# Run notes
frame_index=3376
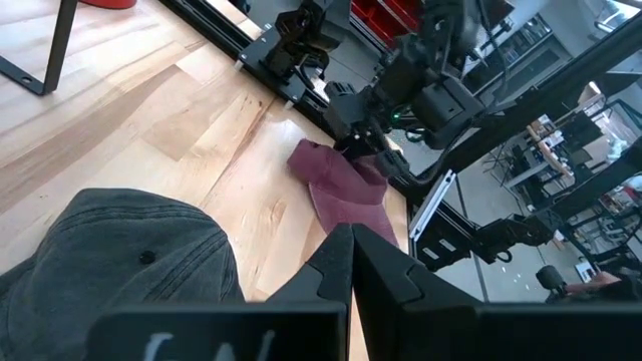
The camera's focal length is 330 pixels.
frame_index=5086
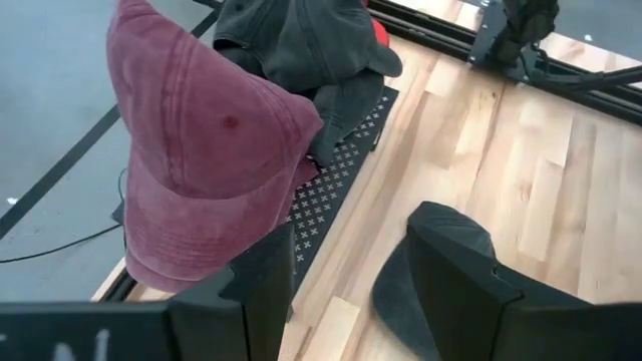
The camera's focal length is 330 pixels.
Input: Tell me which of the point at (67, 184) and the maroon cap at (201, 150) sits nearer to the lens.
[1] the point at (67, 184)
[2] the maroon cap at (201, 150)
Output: [2]
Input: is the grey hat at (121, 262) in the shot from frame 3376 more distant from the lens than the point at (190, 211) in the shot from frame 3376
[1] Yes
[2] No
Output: [2]
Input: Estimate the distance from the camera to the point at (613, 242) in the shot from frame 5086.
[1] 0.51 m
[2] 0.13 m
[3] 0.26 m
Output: [1]
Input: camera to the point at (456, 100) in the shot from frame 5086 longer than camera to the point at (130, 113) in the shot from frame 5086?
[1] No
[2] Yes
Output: [2]
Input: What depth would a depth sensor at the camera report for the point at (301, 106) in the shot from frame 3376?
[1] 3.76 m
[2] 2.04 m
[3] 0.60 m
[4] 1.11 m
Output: [3]
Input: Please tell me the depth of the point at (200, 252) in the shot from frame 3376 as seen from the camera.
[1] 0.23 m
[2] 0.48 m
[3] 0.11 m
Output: [1]
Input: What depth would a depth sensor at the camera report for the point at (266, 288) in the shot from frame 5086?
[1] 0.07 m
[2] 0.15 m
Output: [1]
